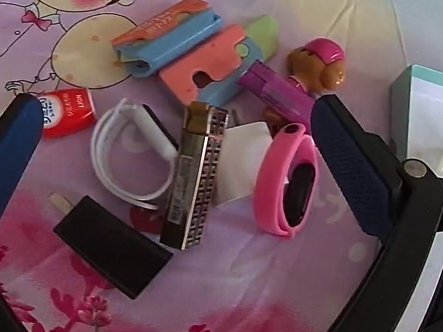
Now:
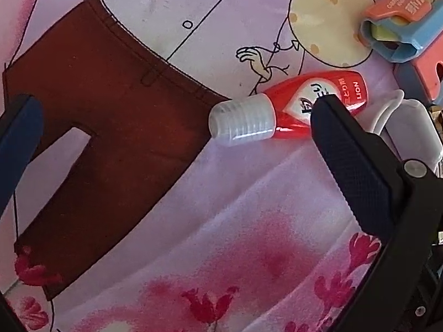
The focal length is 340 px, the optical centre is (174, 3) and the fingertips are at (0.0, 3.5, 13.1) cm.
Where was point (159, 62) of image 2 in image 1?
out of view
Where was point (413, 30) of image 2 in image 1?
[142, 48]
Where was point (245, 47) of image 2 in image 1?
[12, 81]
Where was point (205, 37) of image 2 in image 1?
out of view
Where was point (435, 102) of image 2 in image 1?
[192, 107]
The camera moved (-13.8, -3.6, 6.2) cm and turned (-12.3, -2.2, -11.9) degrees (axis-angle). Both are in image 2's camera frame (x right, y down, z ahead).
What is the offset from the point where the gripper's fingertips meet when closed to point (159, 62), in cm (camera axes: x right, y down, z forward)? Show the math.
In image 1: out of view, so can't triangulate
Estimated depth ≈ 14.1 cm
Right of the camera = (x − centre x) × depth / focal length = (159 − 174) × 14.1 / 340 = -0.6 cm
Down from the camera = (y − centre y) × depth / focal length = (62 − 3) × 14.1 / 340 = 2.4 cm
Offset = (right, down, depth) − fingertips = (-0.6, 2.4, 14.1) − (0.0, 3.5, 13.1) = (-0.6, -1.1, 1.0) cm
Between the fingers? maybe
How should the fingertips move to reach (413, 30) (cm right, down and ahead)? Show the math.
In image 1: (142, 48)
Lens distortion: too large to triangulate
Estimated depth ≈ 14.6 cm
Right of the camera ≈ 12.5 cm
Down from the camera ≈ 1.4 cm
Offset = (right, down, depth) − fingertips = (12.5, 1.4, 14.6) − (0.0, 3.5, 13.1) = (12.5, -2.1, 1.5) cm
Between the fingers? no
